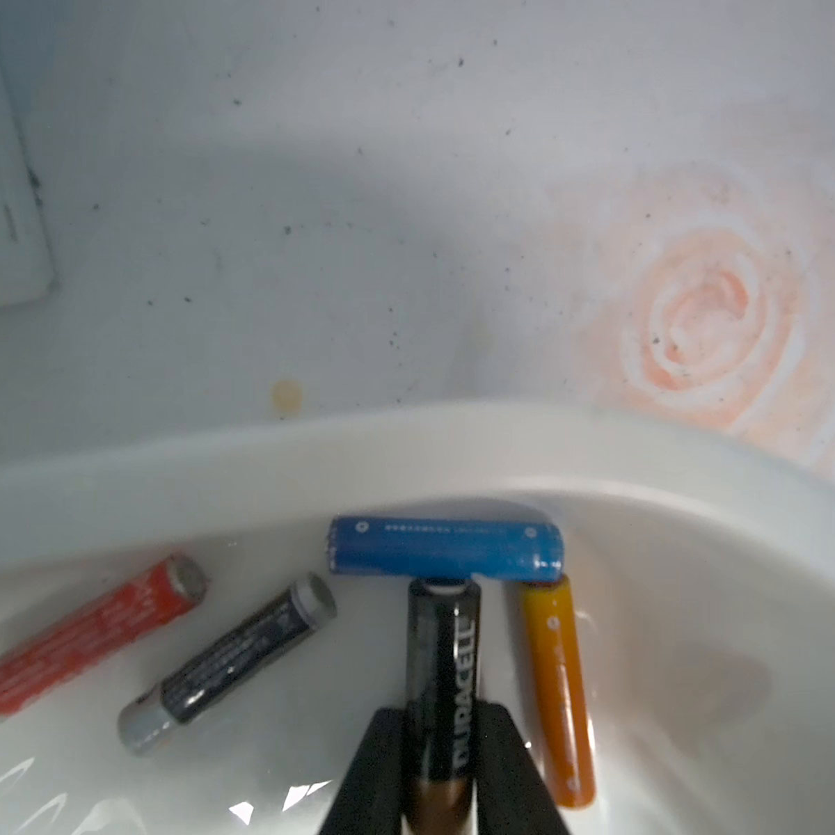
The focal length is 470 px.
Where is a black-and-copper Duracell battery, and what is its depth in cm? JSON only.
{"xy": [442, 604], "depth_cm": 8.1}
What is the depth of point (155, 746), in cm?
8.6
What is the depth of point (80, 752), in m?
0.087
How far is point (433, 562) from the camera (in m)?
0.083
